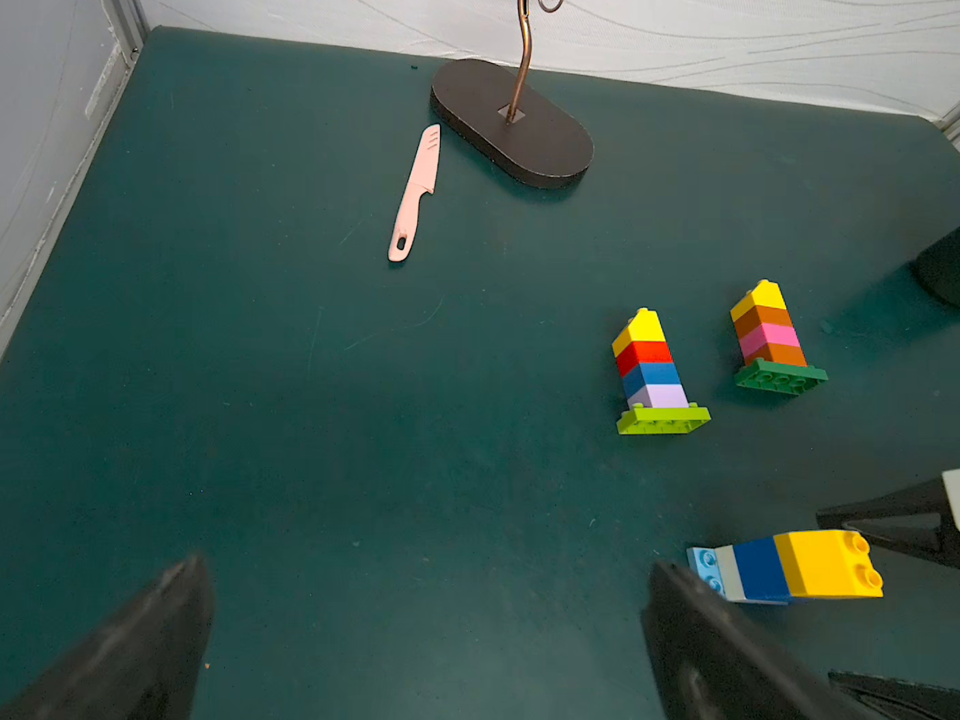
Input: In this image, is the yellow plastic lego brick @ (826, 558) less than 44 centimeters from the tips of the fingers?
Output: yes
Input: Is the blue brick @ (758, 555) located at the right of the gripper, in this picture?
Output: yes
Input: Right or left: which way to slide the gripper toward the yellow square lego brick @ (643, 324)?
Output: Right, no doubt.
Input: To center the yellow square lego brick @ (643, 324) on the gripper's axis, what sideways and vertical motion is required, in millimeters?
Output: Go 187 millimeters right and 87 millimeters down.
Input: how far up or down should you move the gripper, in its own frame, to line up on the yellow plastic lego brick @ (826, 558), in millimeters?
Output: Move 139 millimeters down.
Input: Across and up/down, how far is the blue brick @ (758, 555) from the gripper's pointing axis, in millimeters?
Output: It's 213 millimeters right and 167 millimeters down.
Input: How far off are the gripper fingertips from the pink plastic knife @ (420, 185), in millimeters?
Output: 436 millimeters.
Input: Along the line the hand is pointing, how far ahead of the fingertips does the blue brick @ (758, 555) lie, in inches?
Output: Approximately 5.5 inches.
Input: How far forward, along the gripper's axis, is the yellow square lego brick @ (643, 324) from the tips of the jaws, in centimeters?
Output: 29.6 centimeters ahead.
